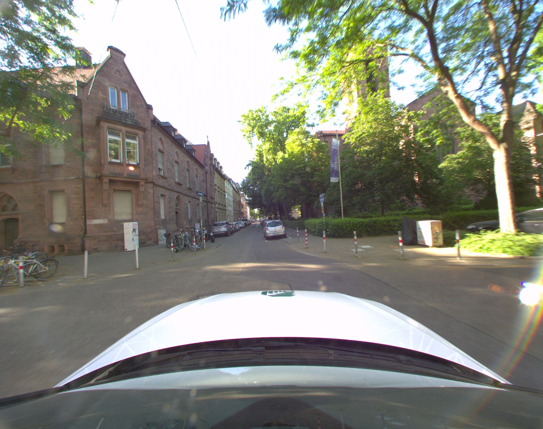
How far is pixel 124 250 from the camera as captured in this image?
509 inches

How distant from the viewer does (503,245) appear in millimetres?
6932

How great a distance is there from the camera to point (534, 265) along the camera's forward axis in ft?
18.1

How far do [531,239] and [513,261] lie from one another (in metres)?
2.13

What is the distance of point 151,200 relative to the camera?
48.4ft

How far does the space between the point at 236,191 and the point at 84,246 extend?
199ft

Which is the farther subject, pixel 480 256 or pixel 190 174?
pixel 190 174

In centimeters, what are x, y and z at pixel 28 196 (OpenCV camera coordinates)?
(-1518, -104, 1251)

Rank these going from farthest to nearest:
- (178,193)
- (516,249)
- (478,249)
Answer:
(178,193) > (478,249) > (516,249)

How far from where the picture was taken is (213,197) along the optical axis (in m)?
35.0

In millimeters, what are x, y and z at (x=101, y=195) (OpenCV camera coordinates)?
(-10914, -1129, 12770)

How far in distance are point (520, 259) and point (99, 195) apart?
1967cm

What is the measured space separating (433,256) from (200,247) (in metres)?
11.0

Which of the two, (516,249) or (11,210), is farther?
(11,210)

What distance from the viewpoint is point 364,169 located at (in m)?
17.3

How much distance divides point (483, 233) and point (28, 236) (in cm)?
2409

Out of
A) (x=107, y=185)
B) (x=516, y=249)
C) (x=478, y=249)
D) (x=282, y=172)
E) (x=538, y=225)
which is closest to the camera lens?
(x=516, y=249)

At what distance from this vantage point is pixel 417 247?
8.63 m

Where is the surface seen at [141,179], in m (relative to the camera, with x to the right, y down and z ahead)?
(-8.86, -2.23, 13.50)

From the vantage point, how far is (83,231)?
12408 millimetres

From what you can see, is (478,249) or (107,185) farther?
(107,185)

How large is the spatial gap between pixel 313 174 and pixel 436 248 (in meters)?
18.1

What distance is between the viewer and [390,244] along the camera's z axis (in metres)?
9.51
